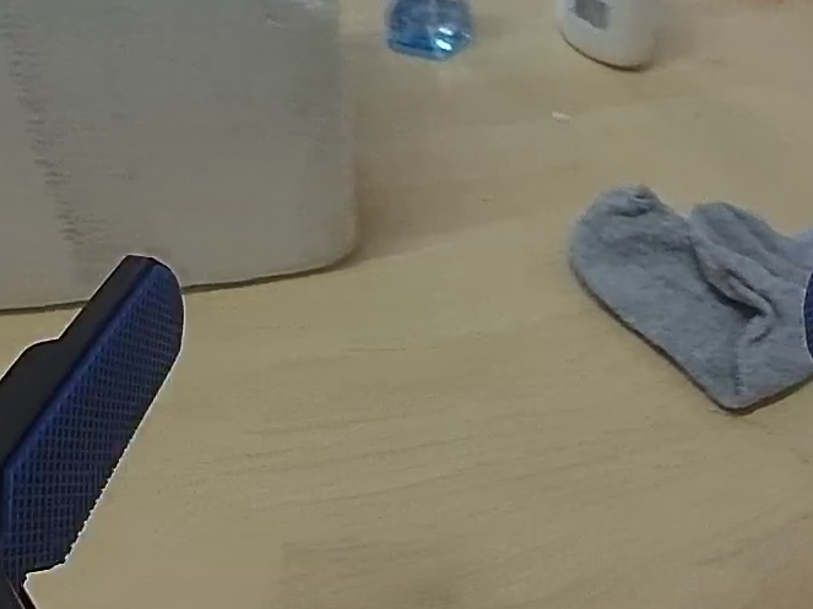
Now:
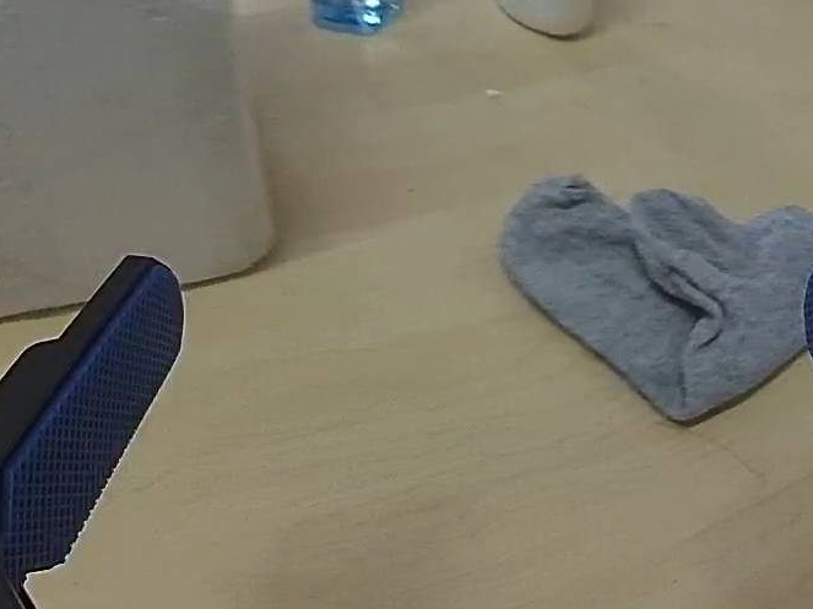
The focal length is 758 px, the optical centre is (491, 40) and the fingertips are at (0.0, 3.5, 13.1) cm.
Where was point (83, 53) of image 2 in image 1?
[202, 52]
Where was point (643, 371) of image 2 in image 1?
[699, 364]
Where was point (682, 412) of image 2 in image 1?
[735, 401]
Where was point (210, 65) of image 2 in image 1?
[319, 70]
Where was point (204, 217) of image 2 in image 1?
[297, 213]
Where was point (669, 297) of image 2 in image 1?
[725, 299]
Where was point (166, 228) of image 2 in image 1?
[258, 221]
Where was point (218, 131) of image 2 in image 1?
[320, 132]
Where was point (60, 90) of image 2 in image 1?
[176, 85]
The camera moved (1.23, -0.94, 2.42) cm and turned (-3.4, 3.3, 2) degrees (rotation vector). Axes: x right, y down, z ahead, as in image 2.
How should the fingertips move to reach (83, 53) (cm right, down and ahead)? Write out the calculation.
Match in image 1: (202, 52)
Lens distortion: too large to triangulate
Estimated depth ~ 18.3 cm
Right of the camera ~ -11.0 cm
Down from the camera ~ 0.3 cm
From the fingertips = (right, down, depth) - fingertips = (-11.0, 0.3, 18.3) - (0.0, 3.5, 13.1) = (-11.0, -3.2, 5.2) cm
Between the fingers? no
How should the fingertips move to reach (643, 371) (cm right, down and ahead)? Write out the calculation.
Match in image 1: (699, 364)
Lens distortion: large, but it mostly cancels out here
With the camera's turn undone = (699, 364) rotated by (3.4, -3.3, -2) degrees = (659, 302)
Shift in y = 302 - 371 = -69 px
Pixels from centre = 302 - 40 = 262 px
Depth = (focal length * move down - pixels from centre * move ahead) / shift = (758 * (-0.94) - 262 * 2.42) / (-69) = (-712.52 - 634.04) / (-69) = -1346.56 / (-69) = 19.5 cm
Right of the camera ~ 4.3 cm
Down from the camera ~ 9.3 cm
From the fingertips = (right, down, depth) - fingertips = (4.3, 9.3, 19.5) - (0.0, 3.5, 13.1) = (4.3, 5.8, 6.4) cm
Between the fingers? no
